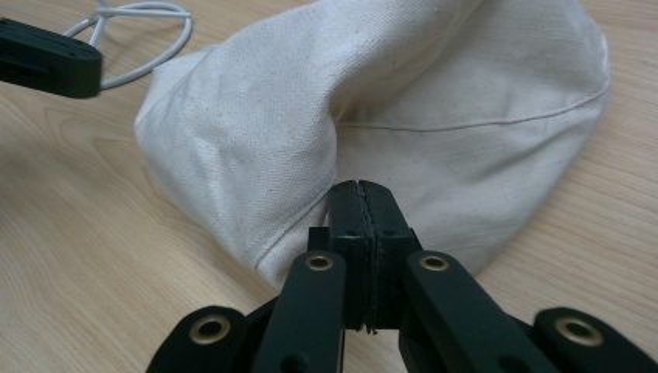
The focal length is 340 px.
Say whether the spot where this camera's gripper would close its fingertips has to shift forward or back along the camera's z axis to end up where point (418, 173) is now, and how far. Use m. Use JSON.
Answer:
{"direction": "forward", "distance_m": 0.038}

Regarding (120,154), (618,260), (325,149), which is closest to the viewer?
(325,149)

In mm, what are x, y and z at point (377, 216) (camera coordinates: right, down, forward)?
(13, 8, 86)

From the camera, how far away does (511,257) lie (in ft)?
0.50

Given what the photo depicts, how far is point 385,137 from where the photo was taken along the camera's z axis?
15.5 centimetres

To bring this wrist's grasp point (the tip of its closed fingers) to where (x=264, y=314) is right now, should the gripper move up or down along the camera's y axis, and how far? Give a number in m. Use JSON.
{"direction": "down", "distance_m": 0.018}

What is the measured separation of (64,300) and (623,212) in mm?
275

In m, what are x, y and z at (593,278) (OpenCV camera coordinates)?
(0.113, 0.040, 0.143)

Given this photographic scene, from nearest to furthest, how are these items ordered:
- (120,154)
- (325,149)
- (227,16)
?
1. (325,149)
2. (120,154)
3. (227,16)

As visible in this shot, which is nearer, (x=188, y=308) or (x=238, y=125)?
(x=238, y=125)

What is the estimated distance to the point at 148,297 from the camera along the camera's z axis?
16.3 centimetres

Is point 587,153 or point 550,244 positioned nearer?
point 550,244

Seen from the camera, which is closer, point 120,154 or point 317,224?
point 317,224

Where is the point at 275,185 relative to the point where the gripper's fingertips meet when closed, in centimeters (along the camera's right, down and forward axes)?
(-2.3, -0.7, -2.5)

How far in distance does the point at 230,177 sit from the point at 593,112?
0.595 ft

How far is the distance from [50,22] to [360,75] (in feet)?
1.40

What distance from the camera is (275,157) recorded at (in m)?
0.09

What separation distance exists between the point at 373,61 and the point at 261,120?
33 mm

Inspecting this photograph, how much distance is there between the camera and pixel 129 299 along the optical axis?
0.536ft

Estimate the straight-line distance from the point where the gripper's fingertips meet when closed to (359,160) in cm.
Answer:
3.9

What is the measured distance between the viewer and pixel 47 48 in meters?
0.15

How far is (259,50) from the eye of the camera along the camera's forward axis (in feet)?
0.32

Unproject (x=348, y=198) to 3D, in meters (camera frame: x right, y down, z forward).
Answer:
(0.006, 0.003, 0.096)

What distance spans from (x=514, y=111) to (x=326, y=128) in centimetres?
12.4

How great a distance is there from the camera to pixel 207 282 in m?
0.16

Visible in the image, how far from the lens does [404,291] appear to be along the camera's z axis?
7.5cm
